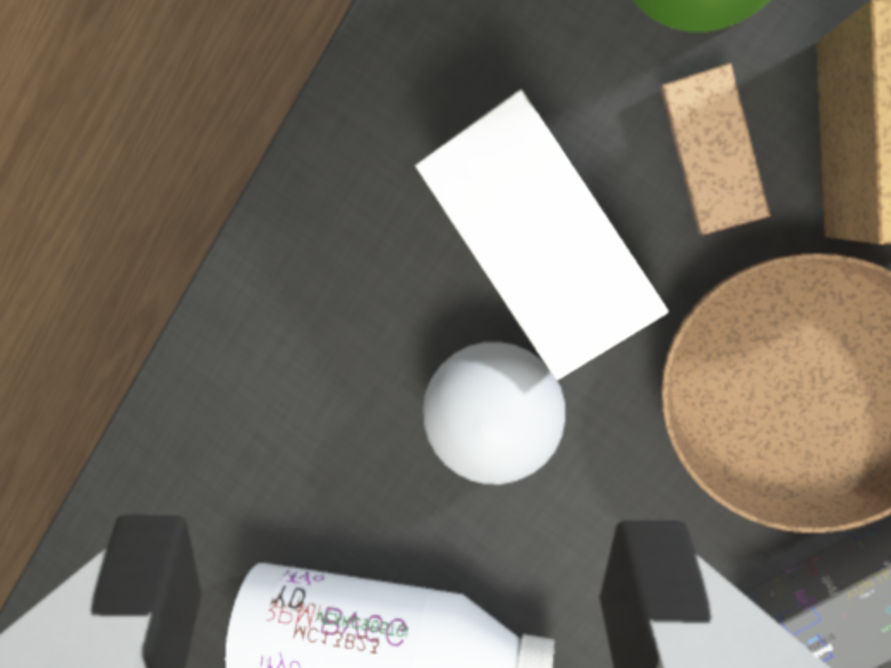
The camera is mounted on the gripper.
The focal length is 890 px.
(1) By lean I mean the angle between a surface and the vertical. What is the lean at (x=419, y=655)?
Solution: 62 degrees
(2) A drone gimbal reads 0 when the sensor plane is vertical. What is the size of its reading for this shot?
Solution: 77 degrees
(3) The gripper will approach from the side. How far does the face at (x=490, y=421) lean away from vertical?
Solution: 82 degrees
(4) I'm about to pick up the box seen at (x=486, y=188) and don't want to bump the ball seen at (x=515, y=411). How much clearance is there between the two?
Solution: 5 mm
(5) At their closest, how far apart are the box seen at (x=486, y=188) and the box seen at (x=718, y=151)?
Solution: 27 mm
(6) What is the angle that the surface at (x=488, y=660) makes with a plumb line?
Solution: 45 degrees
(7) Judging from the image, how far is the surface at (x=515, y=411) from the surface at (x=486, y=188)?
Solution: 83 mm
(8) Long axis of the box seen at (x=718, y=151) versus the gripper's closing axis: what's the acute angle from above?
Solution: 73 degrees
